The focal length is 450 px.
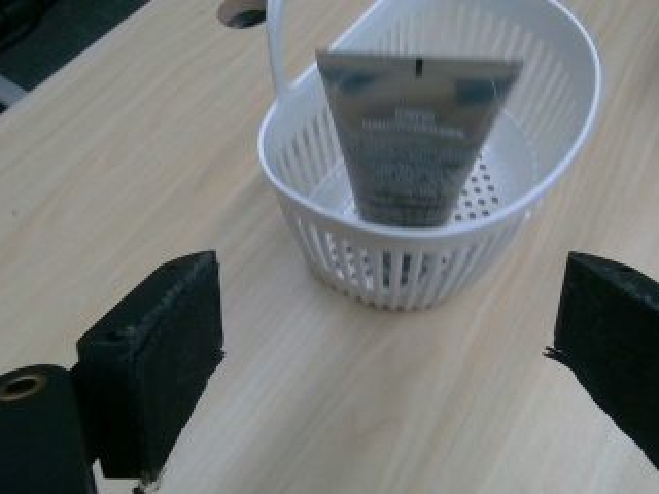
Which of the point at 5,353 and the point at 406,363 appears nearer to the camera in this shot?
the point at 406,363

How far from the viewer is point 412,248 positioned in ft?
0.539

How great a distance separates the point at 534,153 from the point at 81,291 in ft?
0.912

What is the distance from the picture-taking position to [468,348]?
23.5 cm

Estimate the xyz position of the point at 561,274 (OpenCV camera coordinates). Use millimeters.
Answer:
(132, 16, 248)

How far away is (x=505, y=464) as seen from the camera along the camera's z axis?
0.208 m

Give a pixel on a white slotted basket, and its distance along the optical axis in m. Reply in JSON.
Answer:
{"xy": [550, 132], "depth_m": 0.227}

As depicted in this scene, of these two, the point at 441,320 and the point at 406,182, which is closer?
the point at 406,182

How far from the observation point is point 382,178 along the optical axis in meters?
0.180

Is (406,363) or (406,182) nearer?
(406,182)

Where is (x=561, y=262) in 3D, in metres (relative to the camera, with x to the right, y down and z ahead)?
(0.134, 0.009, 0.252)

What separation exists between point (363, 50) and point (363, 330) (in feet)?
0.479

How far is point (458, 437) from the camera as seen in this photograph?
0.216 m

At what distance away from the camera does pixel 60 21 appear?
146.3 cm

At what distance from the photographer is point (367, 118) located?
15.6 cm

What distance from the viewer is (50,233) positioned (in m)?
0.296

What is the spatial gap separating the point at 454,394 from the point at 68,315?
0.222 meters

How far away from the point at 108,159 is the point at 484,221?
273 millimetres

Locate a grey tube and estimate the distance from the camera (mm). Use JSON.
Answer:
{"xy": [419, 140], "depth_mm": 159}
